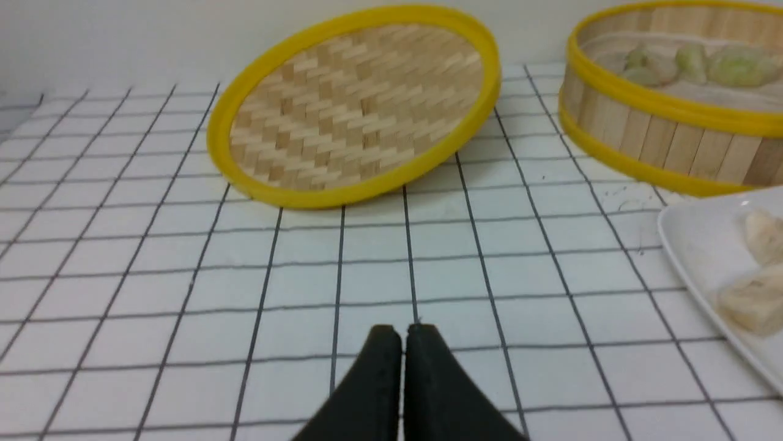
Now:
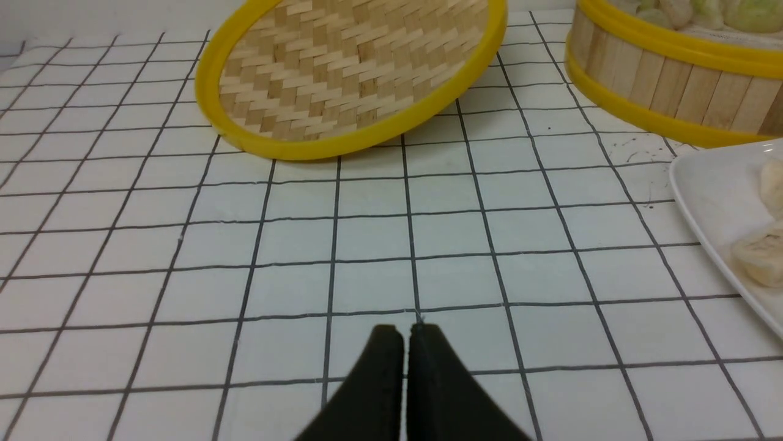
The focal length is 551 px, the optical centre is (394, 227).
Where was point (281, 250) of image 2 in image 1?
[288, 294]
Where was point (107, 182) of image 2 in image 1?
[121, 228]
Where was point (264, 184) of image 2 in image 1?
[272, 230]
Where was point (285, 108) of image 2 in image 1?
[292, 159]
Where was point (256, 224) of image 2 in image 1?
[263, 269]
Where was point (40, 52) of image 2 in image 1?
[58, 104]
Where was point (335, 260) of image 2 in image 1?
[339, 303]
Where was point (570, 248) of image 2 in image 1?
[565, 293]
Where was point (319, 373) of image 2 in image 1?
hidden
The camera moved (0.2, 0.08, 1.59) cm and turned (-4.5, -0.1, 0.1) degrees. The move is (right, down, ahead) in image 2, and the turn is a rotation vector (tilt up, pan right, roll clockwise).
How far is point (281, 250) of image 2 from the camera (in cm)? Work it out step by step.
In image 1: (288, 294)
Lens distortion: small
With the camera's turn undone = (288, 294) rotated by (4.5, 0.1, -0.1) degrees = (290, 251)
Parallax in x = 290 - 281 = 9 px, too small to triangulate
Estimated depth ≈ 31.3 cm
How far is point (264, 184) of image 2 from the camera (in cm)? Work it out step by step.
In image 1: (272, 230)
Lens distortion: small
With the camera's turn undone = (272, 230) rotated by (4.5, 0.1, -0.1) degrees = (273, 187)
Parallax in x = 273 - 264 = 9 px, too small to triangulate
Estimated depth ≈ 35.7 cm
